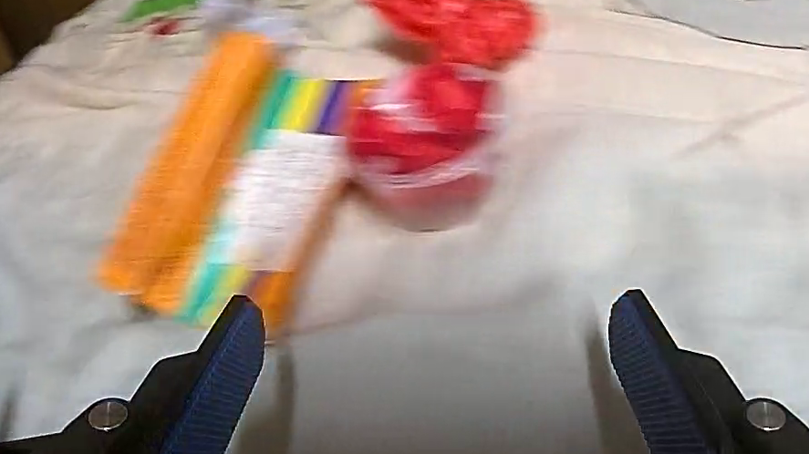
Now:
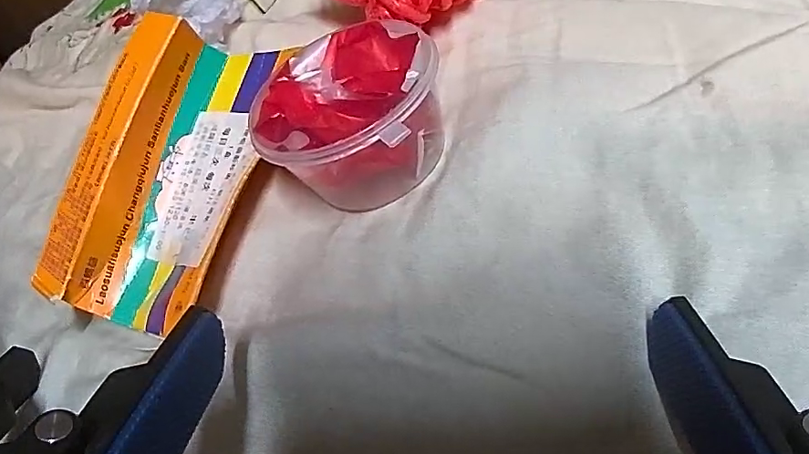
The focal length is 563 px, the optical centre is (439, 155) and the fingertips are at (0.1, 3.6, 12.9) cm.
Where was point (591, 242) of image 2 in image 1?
[631, 266]
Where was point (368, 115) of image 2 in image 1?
[447, 148]
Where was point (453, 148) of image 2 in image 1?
[517, 181]
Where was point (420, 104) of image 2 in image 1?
[492, 142]
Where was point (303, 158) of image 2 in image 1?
[391, 181]
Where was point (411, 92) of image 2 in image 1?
[485, 131]
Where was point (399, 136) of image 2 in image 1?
[476, 168]
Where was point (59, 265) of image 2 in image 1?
[135, 263]
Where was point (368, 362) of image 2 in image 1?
[442, 360]
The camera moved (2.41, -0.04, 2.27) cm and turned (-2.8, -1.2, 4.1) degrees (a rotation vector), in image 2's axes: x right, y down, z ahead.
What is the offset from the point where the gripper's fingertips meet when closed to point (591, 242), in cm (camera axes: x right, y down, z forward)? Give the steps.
In image 1: (631, 266)
Lens distortion: too large to triangulate
Depth by eye ≈ 12.4 cm
Right of the camera ≈ 3.5 cm
Down from the camera ≈ 2.0 cm
From the fingertips = (right, down, depth) − fingertips = (3.5, 2.0, 12.4) − (0.1, 3.6, 12.9) = (3.4, -1.6, -0.5) cm
Between the fingers? maybe
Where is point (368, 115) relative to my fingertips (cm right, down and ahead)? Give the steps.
In image 1: (447, 148)
Lens distortion: small
Corrected for the turn = (447, 148) rotated by (2.8, 1.2, -4.1) degrees = (457, 119)
Parallax in x = 457 − 368 = 89 px
Pixels from centre = 457 − 439 = 18 px
Depth = (focal length × move right − pixels from centre × move ahead) / parallax = (563 × 2.41 − 18 × 2.27) / 89 = (1356.83 − 40.86) / 89 = 1315.97 / 89 = 14.8 cm
Right of the camera = (x − centre x) × depth / focal length = (368 − 439) × 14.8 / 563 = -1.9 cm
Down from the camera = (y − centre y) × depth / focal length = (115 − 155) × 14.8 / 563 = -1.1 cm
From the fingertips = (right, down, depth) − fingertips = (-1.9, -1.1, 14.8) − (0.1, 3.6, 12.9) = (-2.0, -4.7, 1.9) cm
Between the fingers? no
